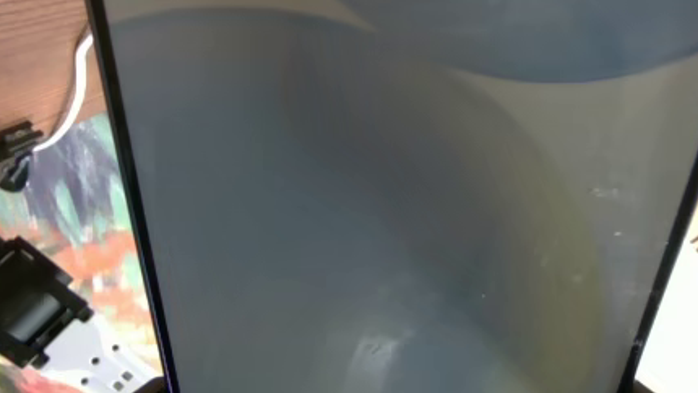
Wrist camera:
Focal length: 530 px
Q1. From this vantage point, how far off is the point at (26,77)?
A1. 477 mm

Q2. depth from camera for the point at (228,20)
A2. 62 mm

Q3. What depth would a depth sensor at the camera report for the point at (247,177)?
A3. 70 mm

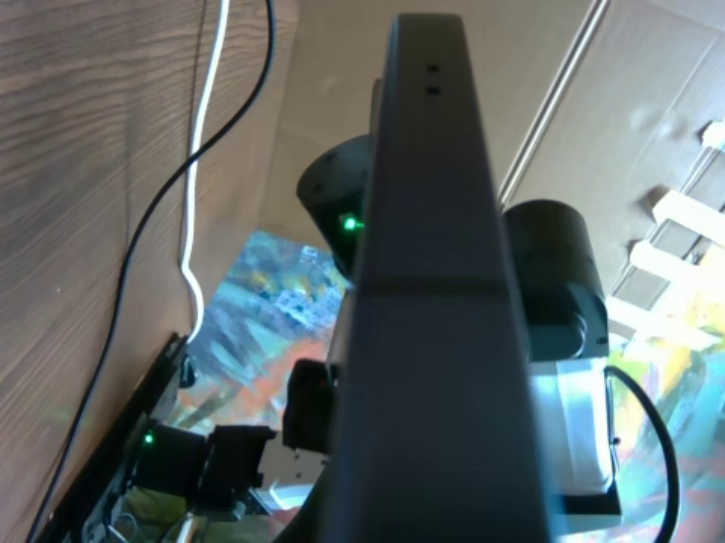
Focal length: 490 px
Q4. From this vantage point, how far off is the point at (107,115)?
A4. 313 mm

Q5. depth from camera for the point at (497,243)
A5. 63 mm

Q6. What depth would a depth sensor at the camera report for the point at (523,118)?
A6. 830 mm

